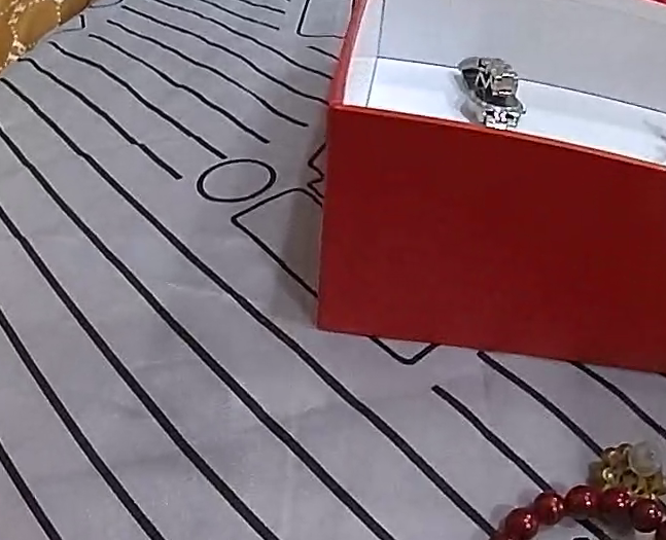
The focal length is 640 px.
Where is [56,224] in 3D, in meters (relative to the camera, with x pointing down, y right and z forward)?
(-0.018, -0.090, 0.193)

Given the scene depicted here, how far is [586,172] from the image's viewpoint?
0.121 metres

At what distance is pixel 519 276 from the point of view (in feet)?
0.471

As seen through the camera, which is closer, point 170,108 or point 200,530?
point 200,530

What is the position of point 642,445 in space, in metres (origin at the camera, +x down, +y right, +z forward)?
(0.043, 0.079, 0.143)

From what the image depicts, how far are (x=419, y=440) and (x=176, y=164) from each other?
13.3 centimetres

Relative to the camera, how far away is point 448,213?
13.5cm

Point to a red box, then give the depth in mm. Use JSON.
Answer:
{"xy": [614, 273], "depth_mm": 138}

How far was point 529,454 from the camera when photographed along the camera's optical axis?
0.464 ft

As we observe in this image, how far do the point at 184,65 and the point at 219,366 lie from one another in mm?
178

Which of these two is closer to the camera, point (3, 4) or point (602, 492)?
point (602, 492)

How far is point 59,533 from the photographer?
120 mm

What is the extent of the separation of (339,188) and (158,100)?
0.152 meters

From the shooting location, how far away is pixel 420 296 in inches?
6.02

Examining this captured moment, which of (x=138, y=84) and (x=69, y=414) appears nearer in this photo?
(x=69, y=414)

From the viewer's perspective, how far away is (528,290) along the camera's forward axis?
0.146 metres

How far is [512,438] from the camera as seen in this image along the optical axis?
0.474 ft

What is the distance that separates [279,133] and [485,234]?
122 millimetres
